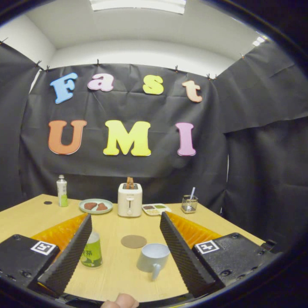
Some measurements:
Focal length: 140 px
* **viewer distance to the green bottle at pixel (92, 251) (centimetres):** 20.0
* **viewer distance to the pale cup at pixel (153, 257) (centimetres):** 23.7
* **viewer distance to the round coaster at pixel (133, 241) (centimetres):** 40.5
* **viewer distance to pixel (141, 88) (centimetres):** 107.6
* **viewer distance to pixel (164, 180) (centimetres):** 101.3
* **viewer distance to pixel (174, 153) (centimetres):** 105.5
